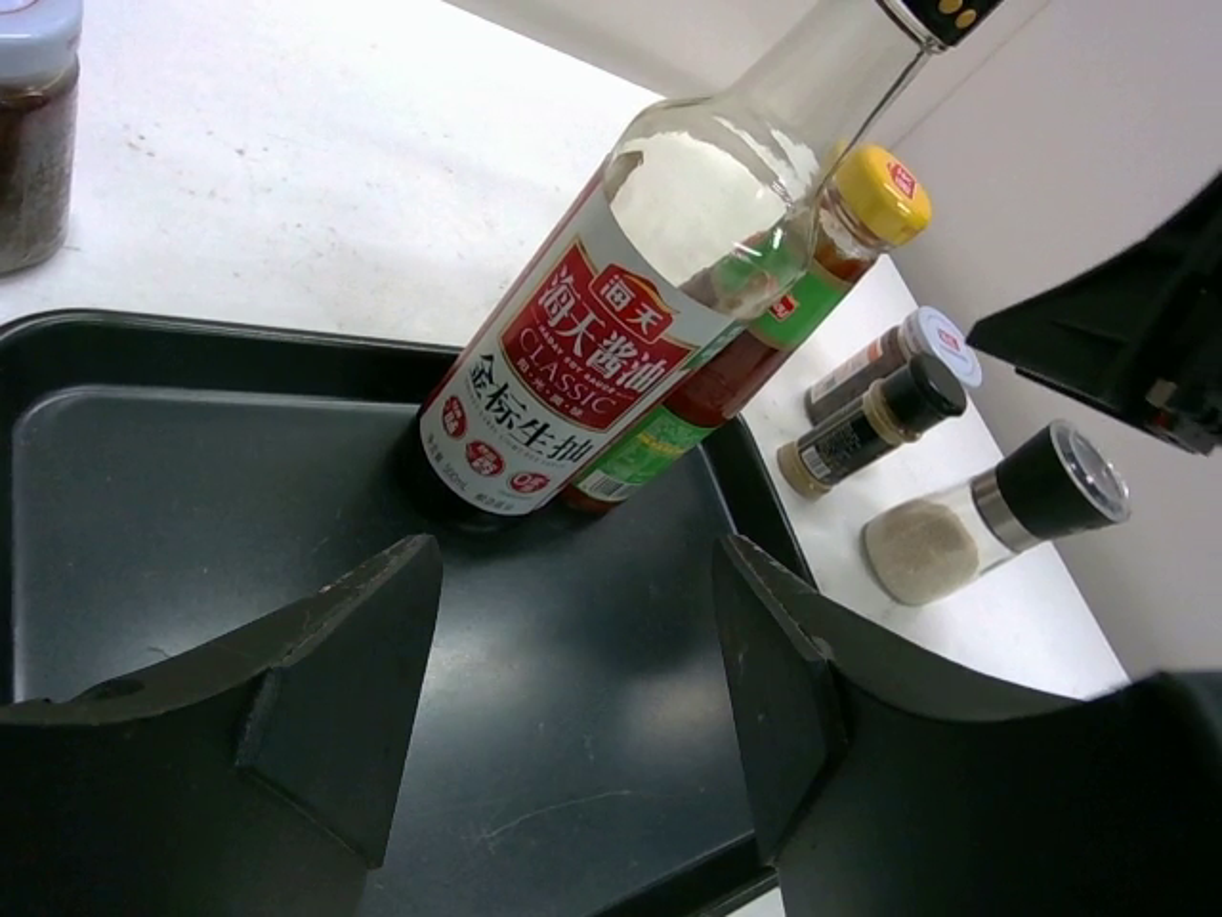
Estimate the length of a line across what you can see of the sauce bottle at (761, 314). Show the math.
Actual size ≈ 18.8 cm
Edge pixels: (572, 504), (905, 171)
Apparent size = √((905 − 572)² + (504 − 171)²) = 471 px
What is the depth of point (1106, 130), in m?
0.667
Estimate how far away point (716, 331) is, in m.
0.212
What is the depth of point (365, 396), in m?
0.308
